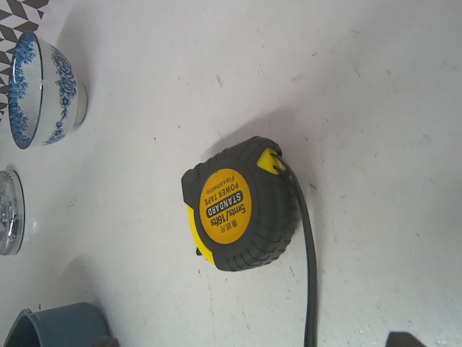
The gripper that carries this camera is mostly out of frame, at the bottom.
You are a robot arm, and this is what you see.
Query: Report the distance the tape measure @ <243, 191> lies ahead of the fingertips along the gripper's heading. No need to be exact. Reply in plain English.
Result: The approach-axis offset between the TCP and the tape measure @ <243, 191> is 0.07 m.
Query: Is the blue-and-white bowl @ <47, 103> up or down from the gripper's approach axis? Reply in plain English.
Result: In gripper coordinates, pointing straight at the blue-and-white bowl @ <47, 103> requires the gripper to move up.
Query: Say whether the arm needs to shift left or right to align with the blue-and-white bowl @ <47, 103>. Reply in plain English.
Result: Measured against the claw, the blue-and-white bowl @ <47, 103> lies left.
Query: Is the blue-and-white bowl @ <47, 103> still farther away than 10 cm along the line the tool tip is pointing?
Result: yes
